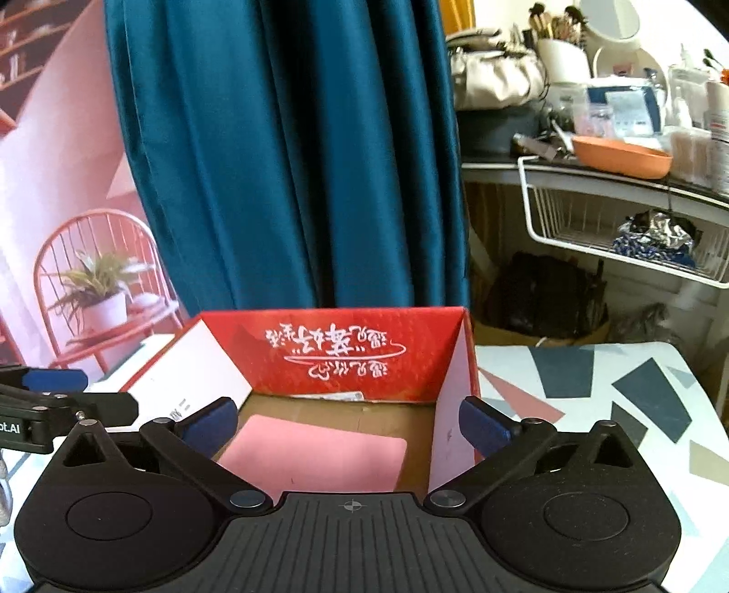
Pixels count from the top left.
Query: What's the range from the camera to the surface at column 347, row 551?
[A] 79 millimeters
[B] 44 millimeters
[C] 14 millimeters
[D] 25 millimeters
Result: B
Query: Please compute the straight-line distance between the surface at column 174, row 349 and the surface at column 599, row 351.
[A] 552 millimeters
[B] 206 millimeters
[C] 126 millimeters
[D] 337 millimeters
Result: A
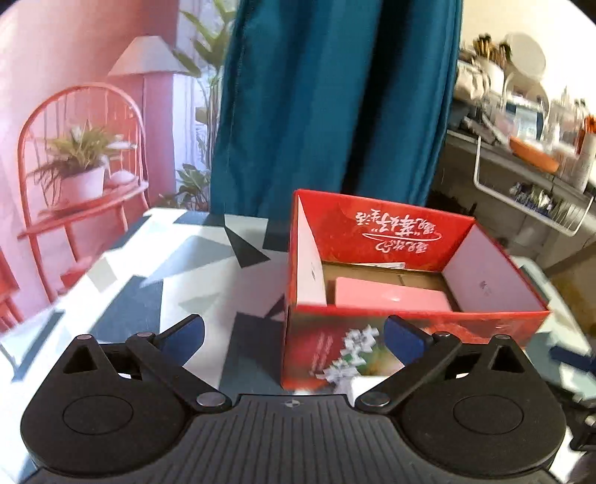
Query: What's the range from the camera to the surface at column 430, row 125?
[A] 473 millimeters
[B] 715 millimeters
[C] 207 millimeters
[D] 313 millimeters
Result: A
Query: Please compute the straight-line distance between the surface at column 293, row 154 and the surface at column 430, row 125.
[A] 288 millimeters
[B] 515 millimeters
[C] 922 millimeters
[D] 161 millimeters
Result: A
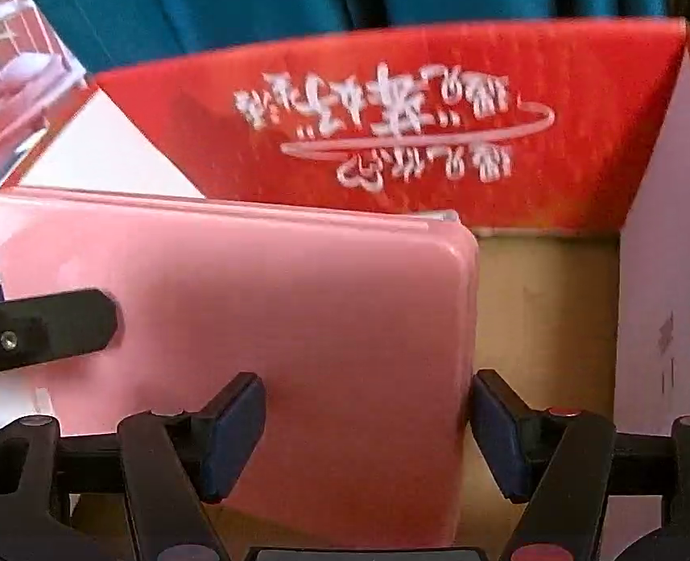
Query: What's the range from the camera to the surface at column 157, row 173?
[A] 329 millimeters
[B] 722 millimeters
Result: A
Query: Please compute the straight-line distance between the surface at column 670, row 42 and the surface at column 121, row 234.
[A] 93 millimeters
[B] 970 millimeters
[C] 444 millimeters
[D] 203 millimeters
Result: D
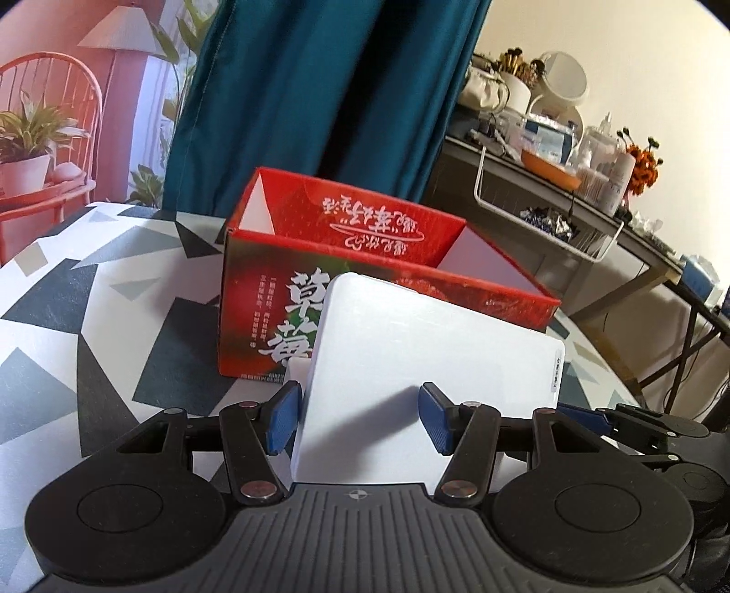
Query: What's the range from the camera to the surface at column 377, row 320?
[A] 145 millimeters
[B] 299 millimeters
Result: A
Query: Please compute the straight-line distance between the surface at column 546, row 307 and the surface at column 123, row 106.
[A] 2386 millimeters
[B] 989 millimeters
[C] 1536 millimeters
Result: B
